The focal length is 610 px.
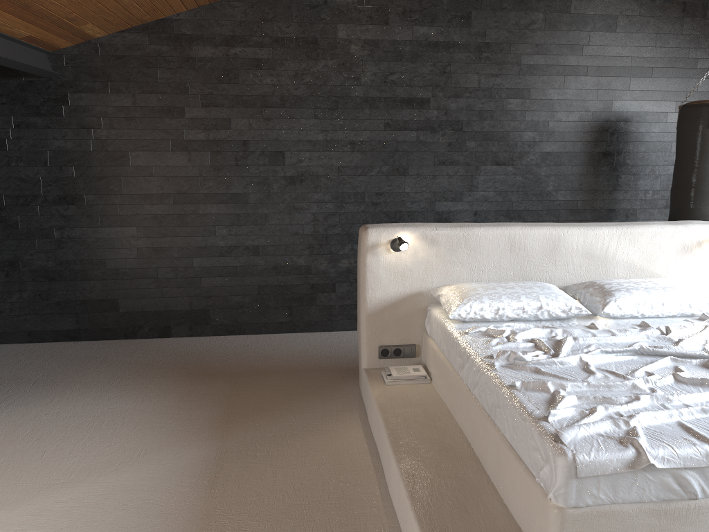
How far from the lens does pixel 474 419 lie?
9.49 ft

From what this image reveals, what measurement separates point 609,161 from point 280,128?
2.91 m

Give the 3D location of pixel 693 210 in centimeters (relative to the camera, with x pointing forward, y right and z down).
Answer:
(479, 264, -42)

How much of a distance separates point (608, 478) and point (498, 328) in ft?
4.48

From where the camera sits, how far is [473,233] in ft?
12.7

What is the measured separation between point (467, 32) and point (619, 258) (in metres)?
2.29

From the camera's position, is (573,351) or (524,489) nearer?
(524,489)

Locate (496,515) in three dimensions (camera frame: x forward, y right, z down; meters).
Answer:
(2.40, 0.55, 0.98)

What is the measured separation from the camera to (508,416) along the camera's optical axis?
8.15ft

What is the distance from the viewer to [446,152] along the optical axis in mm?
5226

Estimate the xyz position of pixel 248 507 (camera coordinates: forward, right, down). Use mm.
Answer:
(2796, -481, 1105)

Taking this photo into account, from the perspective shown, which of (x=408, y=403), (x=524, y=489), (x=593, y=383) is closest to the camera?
(x=524, y=489)

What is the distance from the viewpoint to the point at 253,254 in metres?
5.17

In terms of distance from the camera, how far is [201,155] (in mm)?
4952

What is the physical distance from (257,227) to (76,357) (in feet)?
5.65

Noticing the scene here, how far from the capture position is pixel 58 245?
4934 millimetres

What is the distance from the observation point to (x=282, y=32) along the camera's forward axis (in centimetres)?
486

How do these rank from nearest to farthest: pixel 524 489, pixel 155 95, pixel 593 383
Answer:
pixel 524 489 → pixel 593 383 → pixel 155 95

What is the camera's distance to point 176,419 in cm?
368

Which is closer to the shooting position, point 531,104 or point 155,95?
point 155,95

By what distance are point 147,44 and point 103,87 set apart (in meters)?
0.48

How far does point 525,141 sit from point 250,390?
312 cm

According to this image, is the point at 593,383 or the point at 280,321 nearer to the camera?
the point at 593,383
